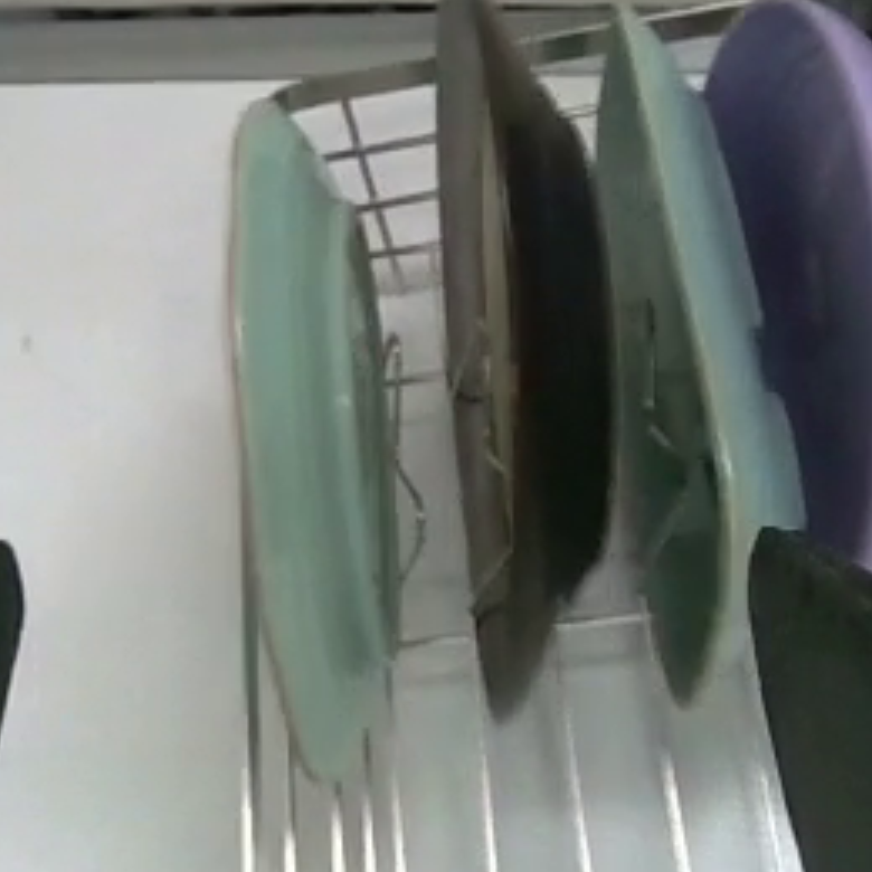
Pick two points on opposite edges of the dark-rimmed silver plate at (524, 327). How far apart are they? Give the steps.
Physical span ≈ 14.6 cm
Opposite edges: (510, 41), (545, 637)
Apparent span = sqrt((545 - 510)^2 + (637 - 41)^2) = 597 px
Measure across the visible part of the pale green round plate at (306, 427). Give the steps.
Physical span ≈ 17.7 cm
Opposite edges: (295, 124), (335, 780)
Apparent span = sqrt((335 - 295)^2 + (780 - 124)^2) = 657 px
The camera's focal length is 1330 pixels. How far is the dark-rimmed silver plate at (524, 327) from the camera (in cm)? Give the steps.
Distance = focal length * physical span / apparent span = 1330 * 14.6 / 597 = 32.5 cm
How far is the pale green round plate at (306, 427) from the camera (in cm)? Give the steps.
Distance = focal length * physical span / apparent span = 1330 * 17.7 / 657 = 35.8 cm
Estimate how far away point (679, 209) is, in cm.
37.4
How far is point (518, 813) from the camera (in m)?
0.45
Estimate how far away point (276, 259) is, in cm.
33.3
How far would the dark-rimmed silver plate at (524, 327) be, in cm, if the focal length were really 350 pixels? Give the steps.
Distance = focal length * physical span / apparent span = 350 * 14.6 / 597 = 8.6 cm
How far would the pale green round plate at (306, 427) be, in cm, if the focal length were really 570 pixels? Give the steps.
Distance = focal length * physical span / apparent span = 570 * 17.7 / 657 = 15.4 cm
